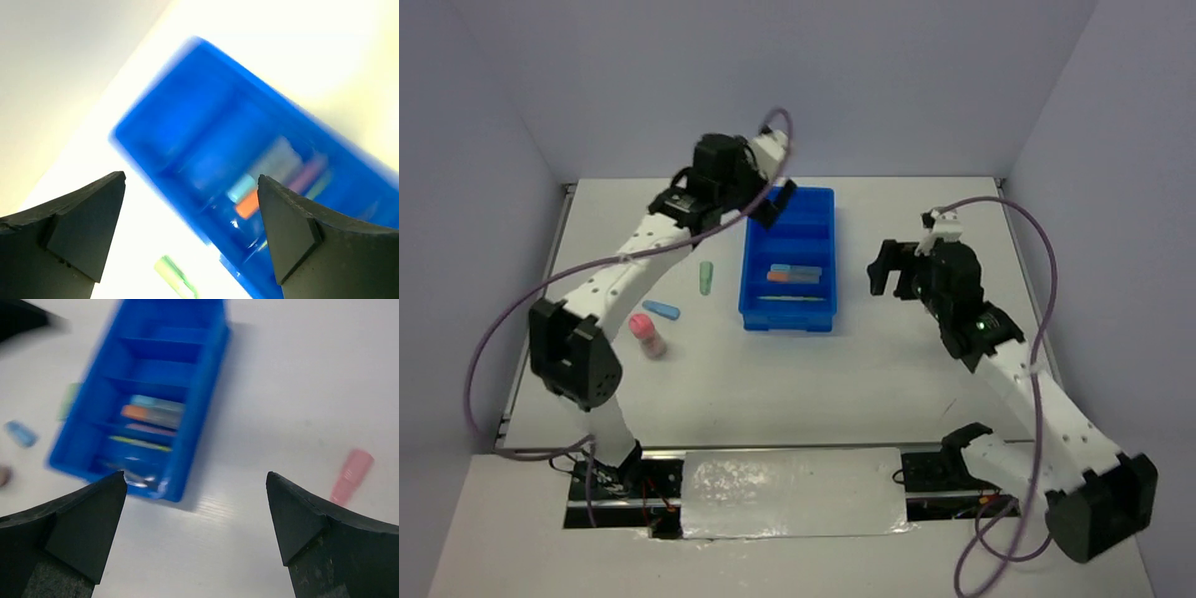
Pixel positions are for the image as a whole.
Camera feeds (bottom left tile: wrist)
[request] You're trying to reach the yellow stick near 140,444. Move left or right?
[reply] left
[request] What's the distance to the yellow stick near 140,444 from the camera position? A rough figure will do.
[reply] 16 in
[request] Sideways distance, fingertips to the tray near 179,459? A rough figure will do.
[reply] left: 1 in
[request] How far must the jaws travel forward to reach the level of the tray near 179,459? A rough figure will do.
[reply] 5 in
